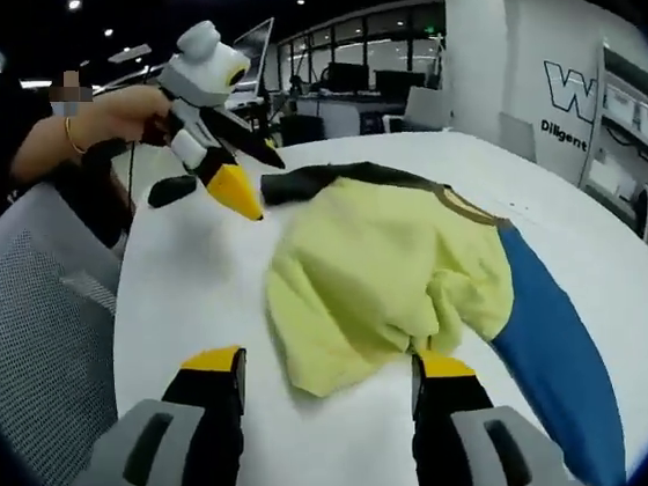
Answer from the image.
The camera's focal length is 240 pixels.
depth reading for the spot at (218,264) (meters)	0.235
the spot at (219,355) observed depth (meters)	0.092
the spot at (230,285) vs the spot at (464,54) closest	spot at (230,285)
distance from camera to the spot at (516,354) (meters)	0.133
